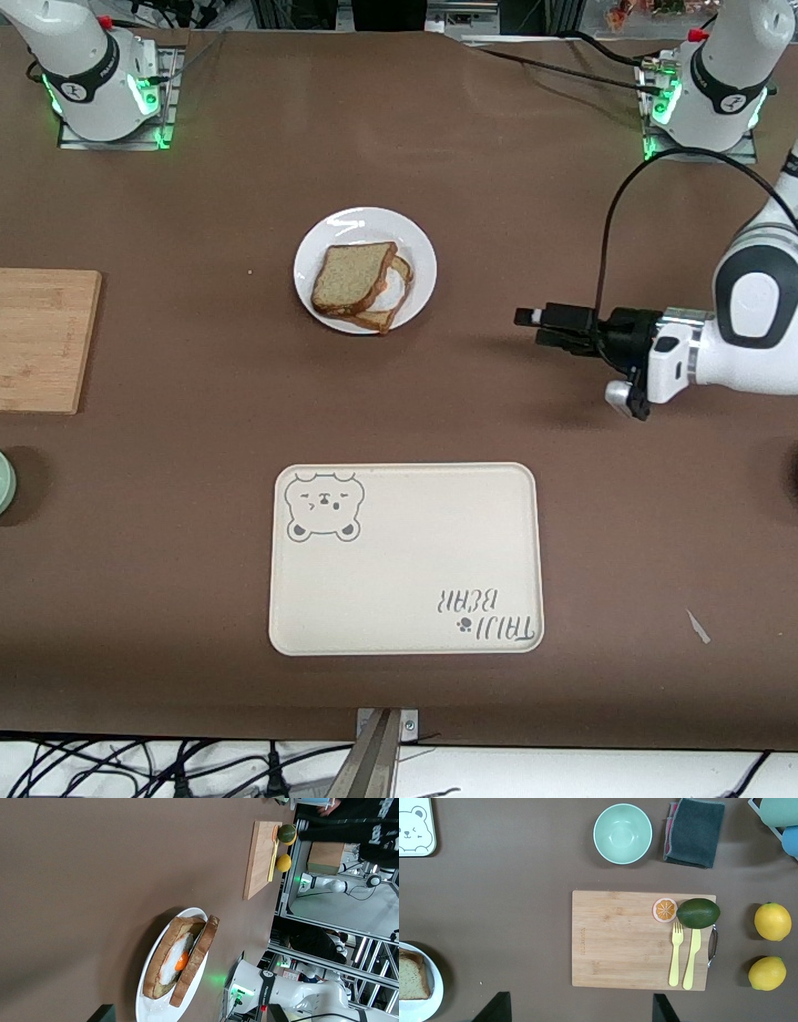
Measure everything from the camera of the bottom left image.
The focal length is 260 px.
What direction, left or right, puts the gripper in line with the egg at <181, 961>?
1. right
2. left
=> 2
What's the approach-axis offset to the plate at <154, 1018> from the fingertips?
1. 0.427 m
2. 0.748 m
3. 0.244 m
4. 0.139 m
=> 3
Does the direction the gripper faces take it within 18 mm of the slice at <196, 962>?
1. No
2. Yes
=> 1
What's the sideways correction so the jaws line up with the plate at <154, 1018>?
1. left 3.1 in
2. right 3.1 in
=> 1
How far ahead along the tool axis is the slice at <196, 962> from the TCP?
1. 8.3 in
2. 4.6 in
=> 1
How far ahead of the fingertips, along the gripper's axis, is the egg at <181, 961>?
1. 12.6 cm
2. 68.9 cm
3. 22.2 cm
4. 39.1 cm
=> 3
